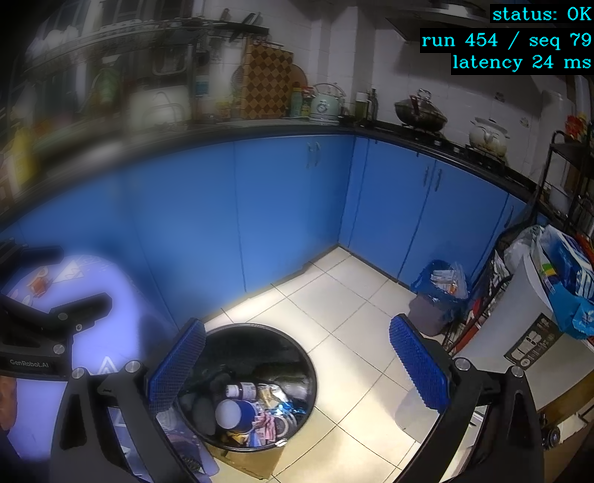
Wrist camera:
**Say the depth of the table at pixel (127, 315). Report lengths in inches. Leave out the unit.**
10.7

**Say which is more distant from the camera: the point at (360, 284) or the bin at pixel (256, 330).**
point at (360, 284)

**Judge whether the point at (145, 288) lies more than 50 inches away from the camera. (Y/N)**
N

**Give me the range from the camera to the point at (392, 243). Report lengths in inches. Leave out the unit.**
46.6

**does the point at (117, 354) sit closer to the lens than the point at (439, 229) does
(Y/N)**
Y

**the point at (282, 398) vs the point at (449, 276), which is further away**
point at (449, 276)

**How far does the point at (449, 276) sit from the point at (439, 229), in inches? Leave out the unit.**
9.5

